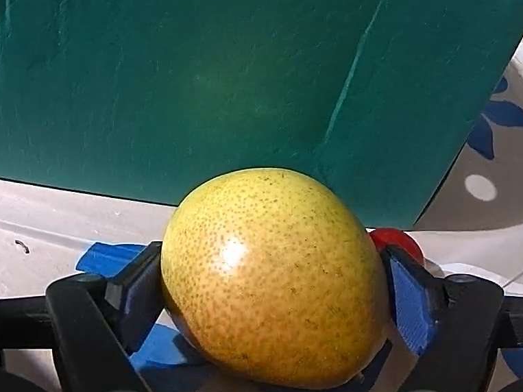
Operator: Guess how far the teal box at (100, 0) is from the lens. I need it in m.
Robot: Roughly 0.129 m.
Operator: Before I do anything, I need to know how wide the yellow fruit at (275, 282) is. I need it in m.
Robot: Roughly 0.052 m.
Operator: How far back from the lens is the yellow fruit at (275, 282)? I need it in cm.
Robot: Roughly 10.4 cm.
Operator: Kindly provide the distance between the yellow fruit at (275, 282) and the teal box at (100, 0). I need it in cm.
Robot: Roughly 8.5 cm.
